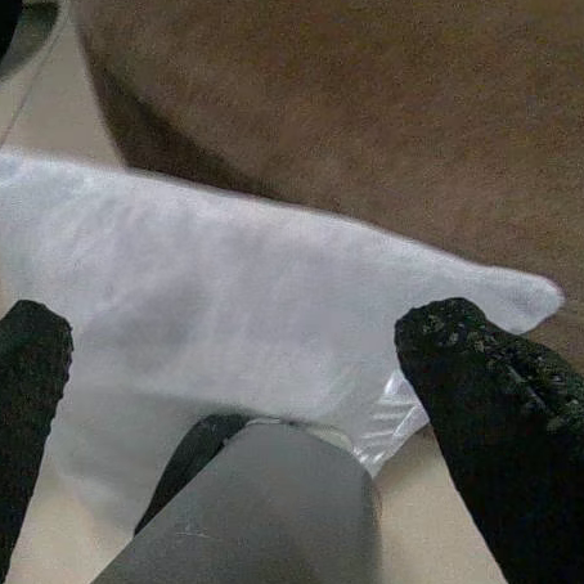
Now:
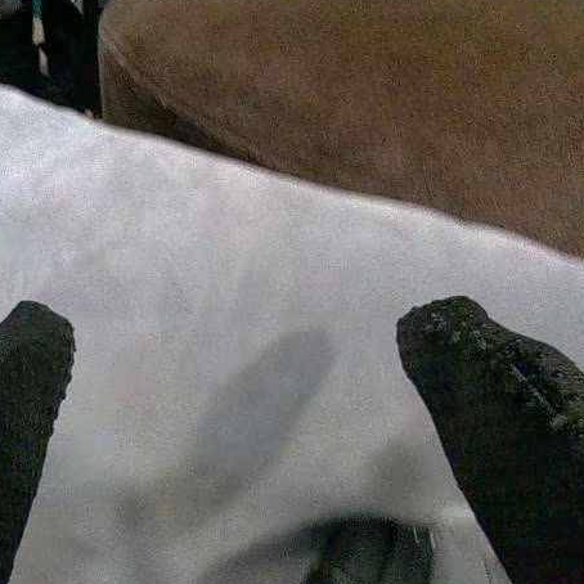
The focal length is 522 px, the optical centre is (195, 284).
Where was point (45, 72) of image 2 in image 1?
out of view
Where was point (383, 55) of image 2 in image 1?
[340, 66]
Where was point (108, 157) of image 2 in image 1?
[122, 215]
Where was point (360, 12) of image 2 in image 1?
[325, 4]
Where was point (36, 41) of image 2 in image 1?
out of view
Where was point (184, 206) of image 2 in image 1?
[180, 259]
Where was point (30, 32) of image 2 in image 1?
out of view
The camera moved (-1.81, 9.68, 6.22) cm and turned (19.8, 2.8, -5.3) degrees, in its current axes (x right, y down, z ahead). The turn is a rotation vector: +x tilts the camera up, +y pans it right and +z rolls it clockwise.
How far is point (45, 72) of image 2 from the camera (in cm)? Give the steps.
In image 1: out of view, so can't triangulate
Estimated depth ≈ 98.3 cm
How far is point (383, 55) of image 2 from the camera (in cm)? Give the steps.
In image 1: (340, 66)
Lens distortion: small
Corrected for the turn = (340, 66) rotated by (-19.8, -2.8, 5.3) degrees = (313, 271)
Shift in y = 271 - 55 = 216 px
Pixels from centre = 271 - 284 = -13 px
Depth = (focal length * move down - pixels from centre * move ahead) / shift = (522 * 9.68 - (-13) * 6.22) / 216 = (5052.96 - (-80.86)) / 216 = 5133.82 / 216 = 23.8 cm
